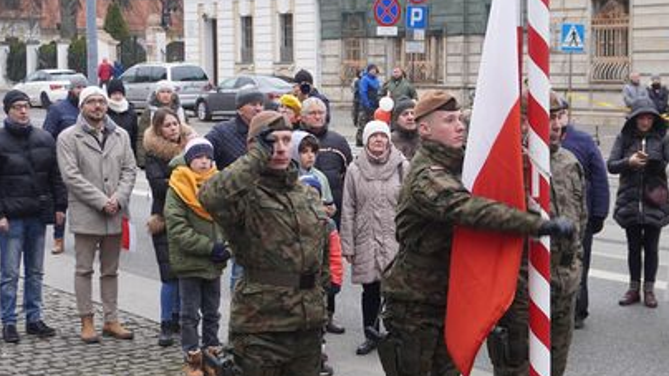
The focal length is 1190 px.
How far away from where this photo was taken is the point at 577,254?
20.5ft

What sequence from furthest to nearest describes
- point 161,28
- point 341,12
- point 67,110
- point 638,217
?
point 161,28 → point 341,12 → point 67,110 → point 638,217

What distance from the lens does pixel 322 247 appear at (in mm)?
5782

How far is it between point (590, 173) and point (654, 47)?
24.0 meters

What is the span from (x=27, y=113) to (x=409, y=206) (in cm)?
501

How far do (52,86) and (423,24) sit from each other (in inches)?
1136

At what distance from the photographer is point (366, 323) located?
908cm

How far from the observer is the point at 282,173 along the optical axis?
5662 mm

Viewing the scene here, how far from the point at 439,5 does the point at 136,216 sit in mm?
24794

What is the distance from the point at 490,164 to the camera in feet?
16.4

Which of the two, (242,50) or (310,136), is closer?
(310,136)

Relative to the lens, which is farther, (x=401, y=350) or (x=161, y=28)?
(x=161, y=28)

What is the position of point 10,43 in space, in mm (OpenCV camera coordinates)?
(-17667, -7888, 66195)

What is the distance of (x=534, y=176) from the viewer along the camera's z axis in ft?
16.0

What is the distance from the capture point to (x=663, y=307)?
395 inches

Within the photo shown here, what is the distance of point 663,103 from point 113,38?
3562 cm

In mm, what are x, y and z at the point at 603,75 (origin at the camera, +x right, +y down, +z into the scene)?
(7786, -3262, 33931)

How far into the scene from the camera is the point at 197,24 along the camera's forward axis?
53.5 metres

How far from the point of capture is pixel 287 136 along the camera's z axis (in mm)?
5599

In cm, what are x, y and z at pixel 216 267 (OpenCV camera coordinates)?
(-80, 54, 810)

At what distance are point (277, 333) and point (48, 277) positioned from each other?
7.19m

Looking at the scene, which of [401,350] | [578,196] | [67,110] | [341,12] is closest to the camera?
[401,350]

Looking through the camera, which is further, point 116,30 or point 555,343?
point 116,30
